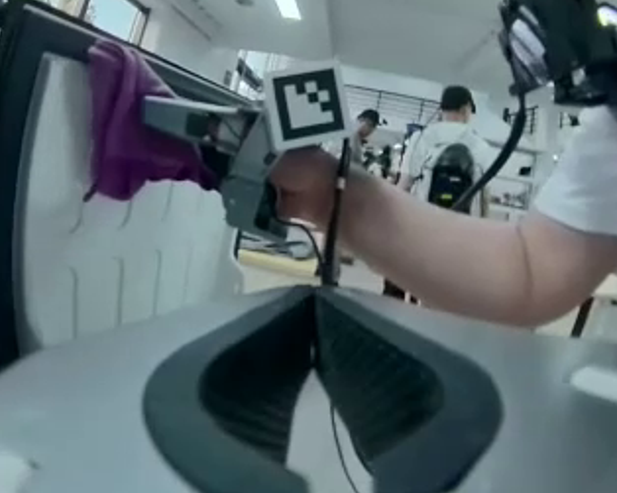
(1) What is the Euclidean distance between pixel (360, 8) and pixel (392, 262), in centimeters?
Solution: Around 310.1 centimeters
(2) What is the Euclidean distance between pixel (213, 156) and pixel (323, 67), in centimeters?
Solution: Around 12.2 centimeters
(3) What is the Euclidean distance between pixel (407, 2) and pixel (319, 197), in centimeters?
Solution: Around 289.7 centimeters
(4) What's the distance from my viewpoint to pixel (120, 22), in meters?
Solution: Around 2.202 meters
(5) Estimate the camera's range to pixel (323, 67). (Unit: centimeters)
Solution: Around 19.8 centimeters
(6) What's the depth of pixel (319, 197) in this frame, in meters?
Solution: Around 0.261 meters
